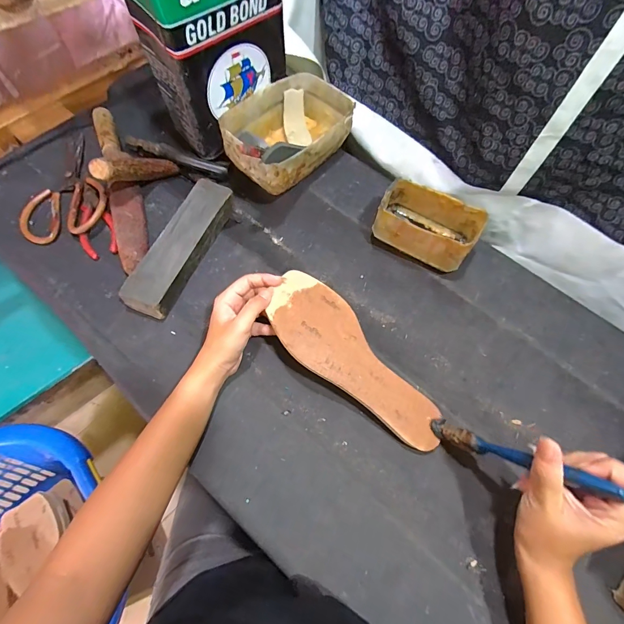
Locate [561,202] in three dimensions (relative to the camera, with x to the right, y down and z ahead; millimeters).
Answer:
(412, -181, 585)

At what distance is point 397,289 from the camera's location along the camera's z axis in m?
0.488

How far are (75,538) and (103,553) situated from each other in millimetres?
26

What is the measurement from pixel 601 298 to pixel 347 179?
1.709ft

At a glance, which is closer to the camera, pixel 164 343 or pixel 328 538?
pixel 328 538

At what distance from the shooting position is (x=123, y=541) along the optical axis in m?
0.289

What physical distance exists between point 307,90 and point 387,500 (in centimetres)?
56.8

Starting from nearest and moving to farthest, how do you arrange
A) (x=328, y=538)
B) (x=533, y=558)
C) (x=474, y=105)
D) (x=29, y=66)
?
1. (x=533, y=558)
2. (x=328, y=538)
3. (x=474, y=105)
4. (x=29, y=66)

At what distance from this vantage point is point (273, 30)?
455 millimetres

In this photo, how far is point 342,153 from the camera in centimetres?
55.5

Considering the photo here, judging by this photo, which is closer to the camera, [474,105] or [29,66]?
[474,105]

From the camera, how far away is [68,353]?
0.665 meters

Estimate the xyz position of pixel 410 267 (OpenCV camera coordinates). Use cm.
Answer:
(13.6, -6.1, 48.6)

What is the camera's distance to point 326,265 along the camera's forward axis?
0.512m

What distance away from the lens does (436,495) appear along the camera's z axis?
36.3 cm

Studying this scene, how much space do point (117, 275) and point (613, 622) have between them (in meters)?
0.628

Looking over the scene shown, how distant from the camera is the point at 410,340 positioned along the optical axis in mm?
469

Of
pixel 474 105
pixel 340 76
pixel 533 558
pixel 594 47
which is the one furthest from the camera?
pixel 340 76

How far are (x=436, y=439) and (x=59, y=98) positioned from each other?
0.722m

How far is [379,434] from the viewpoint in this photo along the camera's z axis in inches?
15.20

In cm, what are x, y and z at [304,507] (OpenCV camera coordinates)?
(-0.8, 19.5, 35.3)

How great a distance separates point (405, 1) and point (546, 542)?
0.693 meters

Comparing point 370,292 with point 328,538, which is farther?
point 370,292
